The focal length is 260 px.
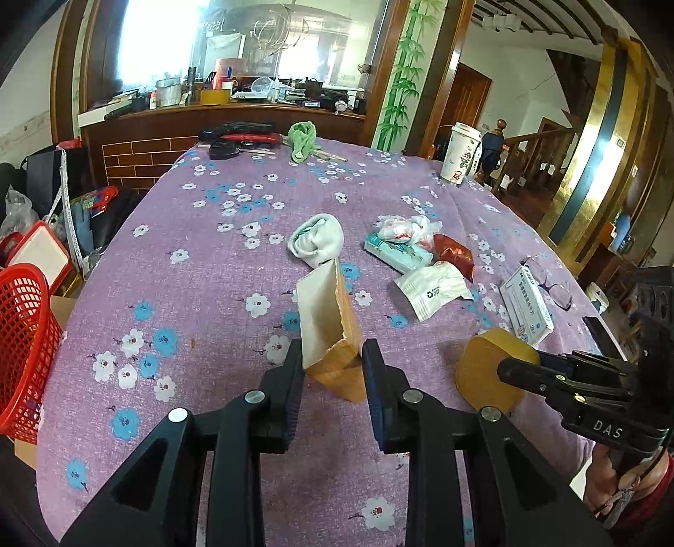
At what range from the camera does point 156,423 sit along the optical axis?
0.13 meters

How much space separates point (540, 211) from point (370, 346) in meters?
3.08

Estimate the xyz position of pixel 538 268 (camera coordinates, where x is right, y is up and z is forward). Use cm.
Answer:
(40.8, 2.3, 40.5)

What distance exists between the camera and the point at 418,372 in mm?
207

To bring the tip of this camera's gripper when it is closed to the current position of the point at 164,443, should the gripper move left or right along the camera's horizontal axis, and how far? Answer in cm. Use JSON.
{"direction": "left", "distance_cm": 4.7}

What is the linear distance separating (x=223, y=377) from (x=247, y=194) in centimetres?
29.5

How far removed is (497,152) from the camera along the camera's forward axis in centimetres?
222.8

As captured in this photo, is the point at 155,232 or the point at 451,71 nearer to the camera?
the point at 155,232

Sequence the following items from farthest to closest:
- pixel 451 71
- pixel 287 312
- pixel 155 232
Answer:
pixel 451 71, pixel 155 232, pixel 287 312

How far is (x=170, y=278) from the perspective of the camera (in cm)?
22.2

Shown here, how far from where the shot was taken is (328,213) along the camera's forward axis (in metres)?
0.37

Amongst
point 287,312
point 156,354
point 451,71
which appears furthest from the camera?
point 451,71

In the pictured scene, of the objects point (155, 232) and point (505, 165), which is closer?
point (155, 232)

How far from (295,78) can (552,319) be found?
1.07m

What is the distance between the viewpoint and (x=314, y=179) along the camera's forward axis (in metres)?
0.46

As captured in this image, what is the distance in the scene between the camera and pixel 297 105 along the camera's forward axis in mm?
732

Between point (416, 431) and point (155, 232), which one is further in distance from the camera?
point (155, 232)

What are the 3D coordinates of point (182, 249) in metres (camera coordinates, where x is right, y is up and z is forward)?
(-0.173, 0.035, 0.256)

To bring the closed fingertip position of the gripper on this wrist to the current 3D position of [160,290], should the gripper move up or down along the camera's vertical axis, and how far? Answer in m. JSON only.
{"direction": "up", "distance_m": 0.025}

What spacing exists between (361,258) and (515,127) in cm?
552.4

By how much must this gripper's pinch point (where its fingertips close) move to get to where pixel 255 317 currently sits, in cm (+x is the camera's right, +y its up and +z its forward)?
(-6.9, 0.2, 8.6)

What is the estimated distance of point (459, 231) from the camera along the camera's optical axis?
43.3cm

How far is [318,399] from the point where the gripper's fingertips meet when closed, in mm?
70

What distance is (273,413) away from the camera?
0.07 meters

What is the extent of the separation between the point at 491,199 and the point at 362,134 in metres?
0.51

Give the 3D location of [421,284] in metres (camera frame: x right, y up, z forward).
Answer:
(0.082, -0.004, 0.241)

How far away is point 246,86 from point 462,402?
1055 millimetres
